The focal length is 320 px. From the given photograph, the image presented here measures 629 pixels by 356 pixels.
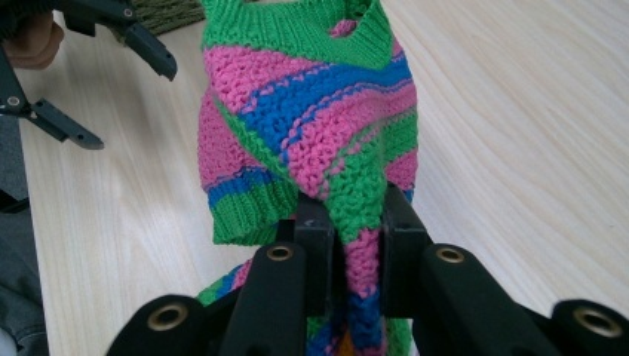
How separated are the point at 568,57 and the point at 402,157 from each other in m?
0.277

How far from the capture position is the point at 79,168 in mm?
272

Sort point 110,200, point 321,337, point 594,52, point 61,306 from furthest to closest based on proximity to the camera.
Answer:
point 594,52
point 110,200
point 61,306
point 321,337

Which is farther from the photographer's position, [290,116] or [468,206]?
[468,206]

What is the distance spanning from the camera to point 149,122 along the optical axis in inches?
11.34

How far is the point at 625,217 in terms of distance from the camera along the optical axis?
23.6cm

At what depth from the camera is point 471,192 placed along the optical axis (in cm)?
24.8

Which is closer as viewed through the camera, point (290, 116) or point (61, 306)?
point (290, 116)

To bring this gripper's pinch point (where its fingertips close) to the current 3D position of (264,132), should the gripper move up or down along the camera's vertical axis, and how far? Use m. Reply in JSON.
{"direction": "up", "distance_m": 0.019}

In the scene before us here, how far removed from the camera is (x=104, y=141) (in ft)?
0.924

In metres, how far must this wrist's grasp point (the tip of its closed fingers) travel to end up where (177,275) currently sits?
0.173

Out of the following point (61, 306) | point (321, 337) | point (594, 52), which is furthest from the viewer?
point (594, 52)

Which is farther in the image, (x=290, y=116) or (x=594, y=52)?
(x=594, y=52)

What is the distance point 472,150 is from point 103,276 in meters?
0.300

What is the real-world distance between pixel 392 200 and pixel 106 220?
0.248 metres

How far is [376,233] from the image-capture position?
8.1cm

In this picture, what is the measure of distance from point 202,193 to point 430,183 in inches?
7.12

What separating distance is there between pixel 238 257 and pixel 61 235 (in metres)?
0.142

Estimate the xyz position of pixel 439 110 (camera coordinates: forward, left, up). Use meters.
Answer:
(0.279, -0.109, 0.058)

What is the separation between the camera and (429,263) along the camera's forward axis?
6.7 centimetres

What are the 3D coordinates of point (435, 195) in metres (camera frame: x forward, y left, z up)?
(0.248, -0.093, -0.013)

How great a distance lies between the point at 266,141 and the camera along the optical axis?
3.43 inches

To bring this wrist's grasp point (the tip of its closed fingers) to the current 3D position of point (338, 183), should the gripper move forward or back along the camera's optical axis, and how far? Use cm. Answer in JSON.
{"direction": "back", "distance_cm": 3.0}

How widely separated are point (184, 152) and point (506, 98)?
0.283 m

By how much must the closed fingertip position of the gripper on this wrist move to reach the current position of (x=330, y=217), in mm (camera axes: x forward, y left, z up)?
(-30, 5, -4)

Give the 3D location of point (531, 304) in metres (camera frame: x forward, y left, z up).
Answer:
(0.215, -0.146, -0.085)

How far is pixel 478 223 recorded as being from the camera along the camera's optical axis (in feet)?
0.780
